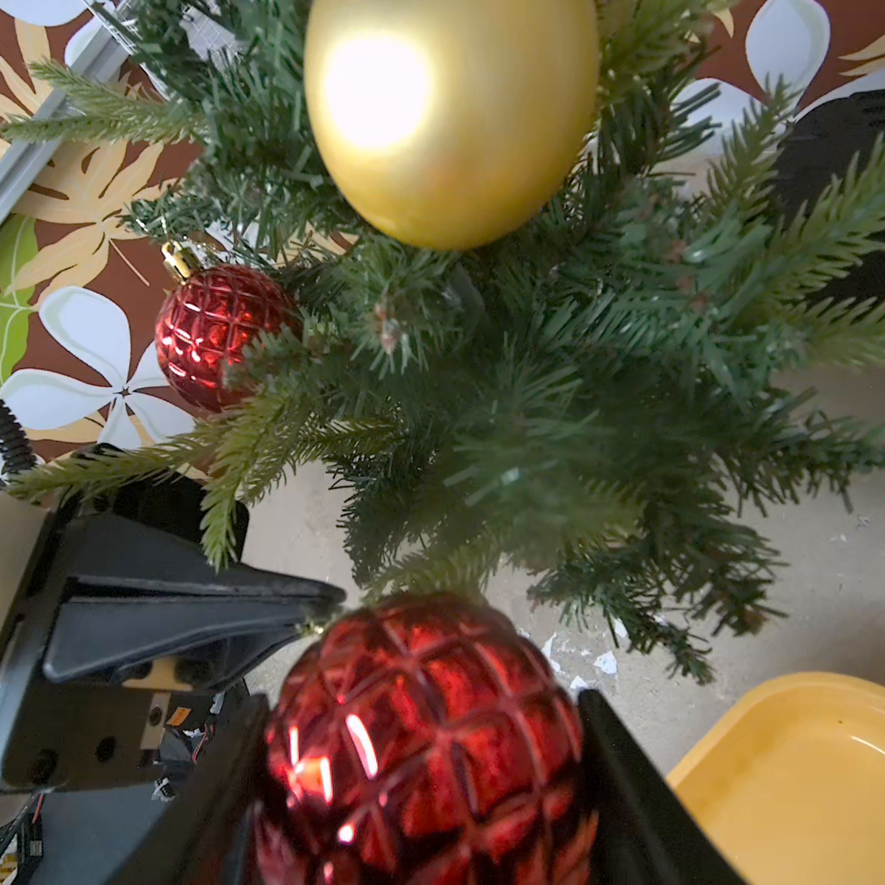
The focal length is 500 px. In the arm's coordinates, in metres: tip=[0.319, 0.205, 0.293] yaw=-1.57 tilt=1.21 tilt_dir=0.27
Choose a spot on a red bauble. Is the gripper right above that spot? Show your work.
Red bauble: at (230, 302)
Spot straight below the gripper: (419, 724)
Error right in the image ≈ -0.056 m
Error up in the image ≈ 0.122 m
Image right, in the arm's axes = (cos(yaw), sin(yaw)) = (cos(-1.57), sin(-1.57)) = (0.001, -1.000)
Image up, in the arm's axes = (-sin(yaw), cos(yaw)) = (1.000, 0.001)
Move = error right × image right + error up × image up = -0.056 × (0.001, -1.000) + 0.122 × (1.000, 0.001) = (0.122, 0.056) m
New position = tip + move = (0.319, 0.205) + (0.122, 0.056) = (0.441, 0.261) m
Distance to move = √(0.122² + 0.056²) = 0.134 m
Lined up (within 0.02 m)? 0.134 ≥ 0.02, so no
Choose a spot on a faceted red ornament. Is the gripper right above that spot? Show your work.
Faceted red ornament: at (422, 779)
Spot straight below the gripper: (419, 724)
Error right in the image ≈ 0.018 m
Error up in the image ≈ -0.012 m
Image right, in the arm's axes = (cos(yaw), sin(yaw)) = (cos(-1.57), sin(-1.57)) = (0.001, -1.000)
Image up, in the arm's axes = (-sin(yaw), cos(yaw)) = (1.000, 0.001)
Move = error right × image right + error up × image up = 0.018 × (0.001, -1.000) + (-0.012) × (1.000, 0.001) = (-0.012, -0.018) m
New position = tip + move = (0.319, 0.205) + (-0.012, -0.018) = (0.307, 0.187) m
Distance to move = √((-0.012)² + (-0.018)²) = 0.022 m
Lined up (within 0.02 m)? 0.022 ≥ 0.02, so no
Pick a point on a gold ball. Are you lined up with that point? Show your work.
Gold ball: at (451, 90)
Spot straight below the gripper: (419, 724)
Error right in the image ≈ 0.046 m
Error up in the image ≈ 0.076 m
Image right, in the arm's axes = (cos(yaw), sin(yaw)) = (cos(-1.57), sin(-1.57)) = (0.001, -1.000)
Image up, in the arm's axes = (-sin(yaw), cos(yaw)) = (1.000, 0.001)
Move = error right × image right + error up × image up = 0.046 × (0.001, -1.000) + 0.076 × (1.000, 0.001) = (0.076, -0.046) m
New position = tip + move = (0.319, 0.205) + (0.076, -0.046) = (0.395, 0.159) m
Distance to move = √(0.076² + (-0.046)²) = 0.089 m
Lined up (within 0.02 m)? 0.089 ≥ 0.02, so no
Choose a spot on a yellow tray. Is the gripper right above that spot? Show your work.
Yellow tray: at (830, 785)
Spot straight below the gripper: (419, 724)
Error right in the image ≈ 0.060 m
Error up in the image ≈ 0.008 m (as if seen from straight overhead; perspective puts the point's pixel below the landing spot)
Image right, in the arm's axes = (cos(yaw), sin(yaw)) = (cos(-1.57), sin(-1.57)) = (0.001, -1.000)
Image up, in the arm's axes = (-sin(yaw), cos(yaw)) = (1.000, 0.001)
Move = error right × image right + error up × image up = 0.060 × (0.001, -1.000) + 0.008 × (1.000, 0.001) = (0.008, -0.060) m
New position = tip + move = (0.319, 0.205) + (0.008, -0.060) = (0.327, 0.145) m
Distance to move = √(0.008² + (-0.060)²) = 0.061 m
Lined up (within 0.02 m)? 0.061 ≥ 0.02, so no
